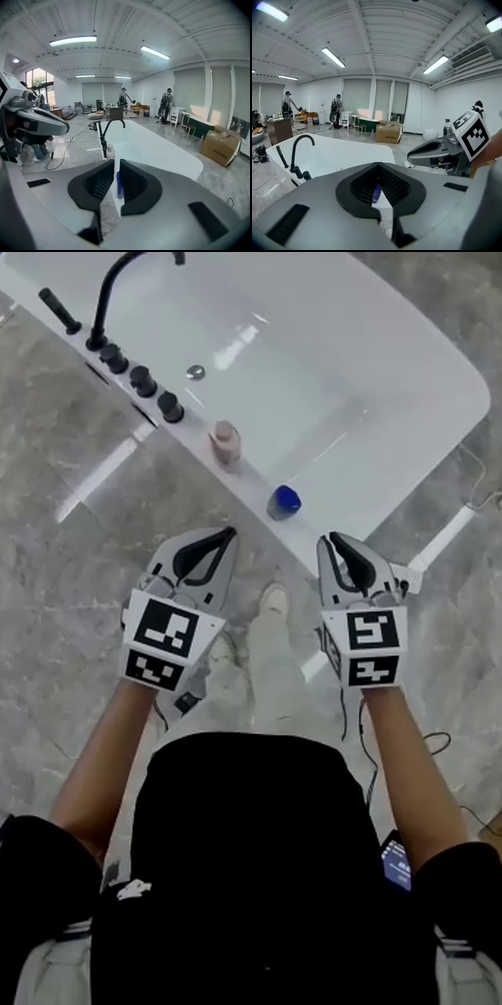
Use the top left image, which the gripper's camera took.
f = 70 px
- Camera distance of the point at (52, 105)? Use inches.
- 178.8 inches
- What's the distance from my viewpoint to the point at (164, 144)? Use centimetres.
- 83.7 centimetres
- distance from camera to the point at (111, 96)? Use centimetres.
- 567.5 centimetres
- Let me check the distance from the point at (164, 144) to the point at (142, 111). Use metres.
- 3.971 metres
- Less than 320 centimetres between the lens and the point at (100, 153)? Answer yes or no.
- Yes
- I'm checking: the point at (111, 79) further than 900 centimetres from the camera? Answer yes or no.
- No
